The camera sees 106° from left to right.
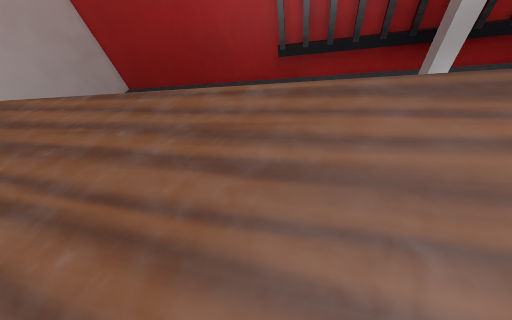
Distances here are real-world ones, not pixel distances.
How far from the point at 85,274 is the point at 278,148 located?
7.84 inches

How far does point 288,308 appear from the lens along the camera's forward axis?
11.7 centimetres

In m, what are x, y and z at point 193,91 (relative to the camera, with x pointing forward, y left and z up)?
(0.351, 0.113, 0.124)

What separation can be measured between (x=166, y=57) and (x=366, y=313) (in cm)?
279.0

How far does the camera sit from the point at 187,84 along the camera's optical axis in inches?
99.05

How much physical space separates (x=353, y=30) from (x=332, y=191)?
2152 mm

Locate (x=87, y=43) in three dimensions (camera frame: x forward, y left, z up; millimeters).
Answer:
(2230, 1942, 1343)

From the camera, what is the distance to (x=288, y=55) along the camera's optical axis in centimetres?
197.0

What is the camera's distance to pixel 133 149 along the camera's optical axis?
0.844ft

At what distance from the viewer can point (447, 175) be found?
0.523ft

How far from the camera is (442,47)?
73.9 centimetres

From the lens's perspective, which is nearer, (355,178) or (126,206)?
(355,178)

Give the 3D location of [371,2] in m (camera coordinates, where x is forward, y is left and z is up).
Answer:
(1.594, -0.951, 1.297)

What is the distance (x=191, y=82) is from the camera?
2482mm

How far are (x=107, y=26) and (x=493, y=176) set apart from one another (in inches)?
123.28

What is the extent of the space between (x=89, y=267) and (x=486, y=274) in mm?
273

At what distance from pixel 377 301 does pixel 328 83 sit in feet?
0.89

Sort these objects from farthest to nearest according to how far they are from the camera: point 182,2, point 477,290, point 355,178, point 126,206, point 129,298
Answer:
point 182,2, point 126,206, point 355,178, point 129,298, point 477,290

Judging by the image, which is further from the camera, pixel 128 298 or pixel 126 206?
pixel 126 206

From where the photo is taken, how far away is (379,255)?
12.9 centimetres

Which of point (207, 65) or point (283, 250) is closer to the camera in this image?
point (283, 250)

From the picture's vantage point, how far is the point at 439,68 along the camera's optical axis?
79.0 centimetres

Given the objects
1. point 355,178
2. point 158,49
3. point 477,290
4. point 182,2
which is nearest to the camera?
point 477,290
